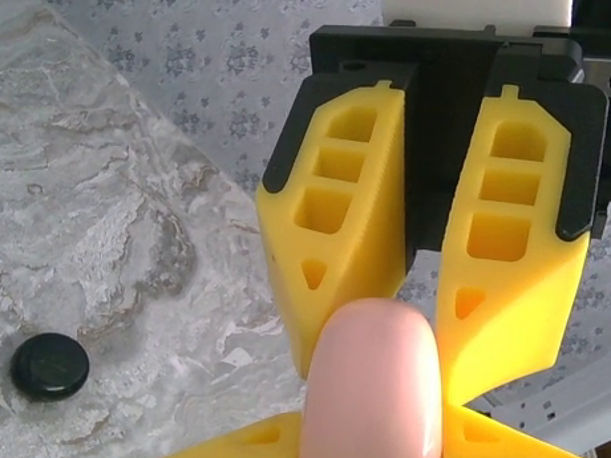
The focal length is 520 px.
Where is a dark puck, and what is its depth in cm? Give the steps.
Location: (51, 364)
Edge pixels: (49, 333), (49, 400)
Size in the image = 400 - 333 = 67 px
True size ~ 4.6 cm
Distance = focal length * true size / size in the image = 520 * 4.6 / 67 = 35.7 cm
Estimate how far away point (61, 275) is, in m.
0.42
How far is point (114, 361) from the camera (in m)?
0.41
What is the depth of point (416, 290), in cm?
80.7
